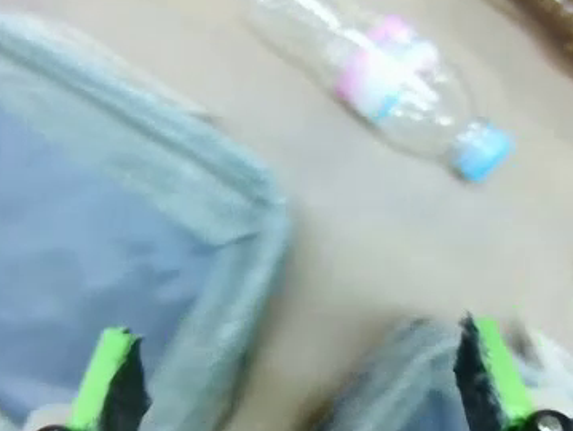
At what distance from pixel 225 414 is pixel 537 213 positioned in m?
0.22

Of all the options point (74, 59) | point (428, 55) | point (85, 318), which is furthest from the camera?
point (85, 318)

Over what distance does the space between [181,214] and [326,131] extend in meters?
0.10

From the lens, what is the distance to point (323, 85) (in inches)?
13.54

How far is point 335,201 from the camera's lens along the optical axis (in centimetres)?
33.8

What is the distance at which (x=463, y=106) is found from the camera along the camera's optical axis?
0.986ft

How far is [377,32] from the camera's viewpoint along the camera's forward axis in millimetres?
298

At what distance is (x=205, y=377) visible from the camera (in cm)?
23.0

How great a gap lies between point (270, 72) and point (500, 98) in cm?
14.4

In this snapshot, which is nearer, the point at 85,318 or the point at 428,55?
the point at 428,55

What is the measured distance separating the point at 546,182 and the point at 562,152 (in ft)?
0.08

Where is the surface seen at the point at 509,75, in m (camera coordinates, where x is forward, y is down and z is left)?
(0.345, -0.088, -0.142)

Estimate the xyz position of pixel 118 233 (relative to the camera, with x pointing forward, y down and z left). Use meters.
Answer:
(0.331, 0.011, 0.098)

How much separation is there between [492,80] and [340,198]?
0.404ft

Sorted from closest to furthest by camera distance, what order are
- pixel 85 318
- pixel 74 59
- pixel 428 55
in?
pixel 74 59 < pixel 428 55 < pixel 85 318

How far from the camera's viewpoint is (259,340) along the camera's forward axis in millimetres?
331

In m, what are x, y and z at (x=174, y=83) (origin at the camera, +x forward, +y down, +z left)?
(0.344, -0.080, 0.068)

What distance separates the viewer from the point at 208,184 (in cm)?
32.2

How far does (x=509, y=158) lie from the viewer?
34.0 cm

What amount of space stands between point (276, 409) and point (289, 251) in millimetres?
93

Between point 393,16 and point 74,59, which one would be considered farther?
point 393,16

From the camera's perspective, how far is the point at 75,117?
0.33 metres
